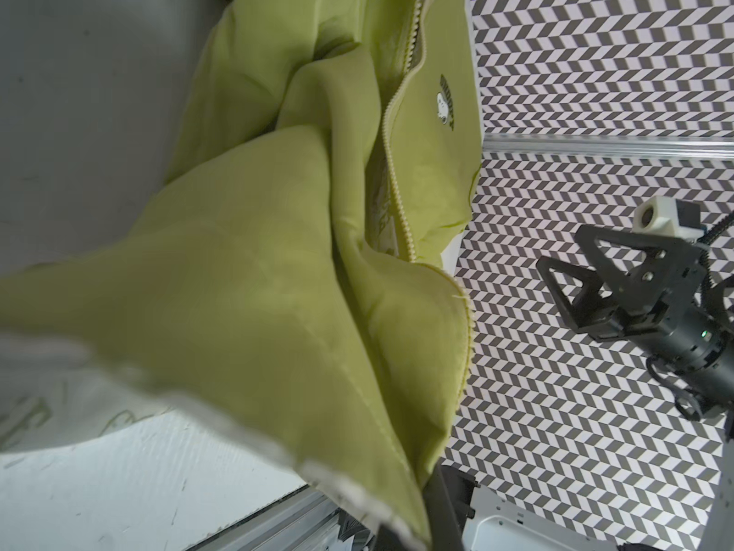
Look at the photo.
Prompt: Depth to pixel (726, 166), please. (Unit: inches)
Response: 22.8 in

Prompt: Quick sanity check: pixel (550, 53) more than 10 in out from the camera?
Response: Yes

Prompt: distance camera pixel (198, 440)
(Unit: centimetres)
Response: 20.3 cm

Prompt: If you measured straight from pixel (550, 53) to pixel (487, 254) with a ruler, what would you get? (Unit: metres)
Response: 0.432 m

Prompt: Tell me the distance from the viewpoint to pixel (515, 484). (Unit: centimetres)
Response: 66.5 cm

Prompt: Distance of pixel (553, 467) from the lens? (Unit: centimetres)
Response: 63.3 cm

